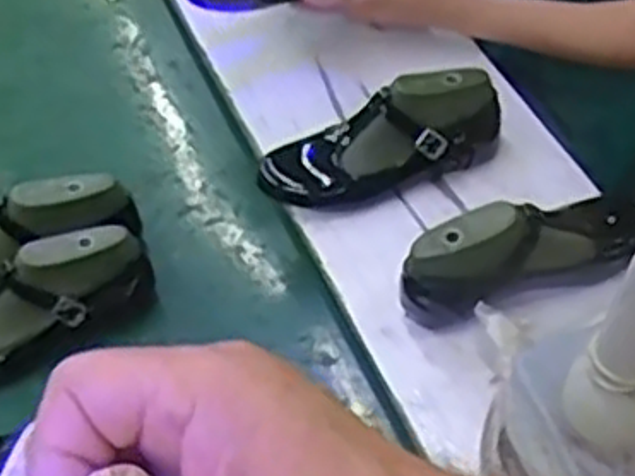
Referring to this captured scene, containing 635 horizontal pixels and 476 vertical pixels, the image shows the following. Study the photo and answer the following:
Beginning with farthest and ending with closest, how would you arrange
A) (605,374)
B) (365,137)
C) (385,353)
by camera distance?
(365,137)
(385,353)
(605,374)

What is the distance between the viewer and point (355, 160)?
92.0cm

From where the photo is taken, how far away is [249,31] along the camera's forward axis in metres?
1.11

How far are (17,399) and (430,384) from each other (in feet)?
1.13

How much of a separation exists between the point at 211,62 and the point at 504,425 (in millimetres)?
541

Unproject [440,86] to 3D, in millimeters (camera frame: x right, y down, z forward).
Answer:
(106, -130, 908)

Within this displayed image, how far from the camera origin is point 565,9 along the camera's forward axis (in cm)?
98.9

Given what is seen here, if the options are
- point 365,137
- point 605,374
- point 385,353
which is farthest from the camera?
point 365,137

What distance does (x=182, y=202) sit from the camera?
1034 mm

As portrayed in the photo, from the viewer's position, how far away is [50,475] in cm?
28.5

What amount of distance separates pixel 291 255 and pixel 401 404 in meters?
0.24

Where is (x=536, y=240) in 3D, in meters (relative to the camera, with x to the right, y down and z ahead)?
(0.167, 0.002, 0.797)

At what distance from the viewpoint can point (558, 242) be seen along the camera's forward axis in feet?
2.64

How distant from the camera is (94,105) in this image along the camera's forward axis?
1.12 metres

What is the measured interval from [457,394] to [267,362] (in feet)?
1.78

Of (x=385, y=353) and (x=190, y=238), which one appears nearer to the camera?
(x=385, y=353)

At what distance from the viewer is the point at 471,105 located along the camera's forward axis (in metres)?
0.90

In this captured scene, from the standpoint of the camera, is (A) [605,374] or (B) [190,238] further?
(B) [190,238]

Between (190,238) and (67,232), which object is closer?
(67,232)

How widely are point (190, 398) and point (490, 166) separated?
691mm

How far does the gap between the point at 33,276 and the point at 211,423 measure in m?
0.65

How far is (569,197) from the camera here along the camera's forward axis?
0.91 meters

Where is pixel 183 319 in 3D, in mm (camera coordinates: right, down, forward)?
(-118, 73, 979)
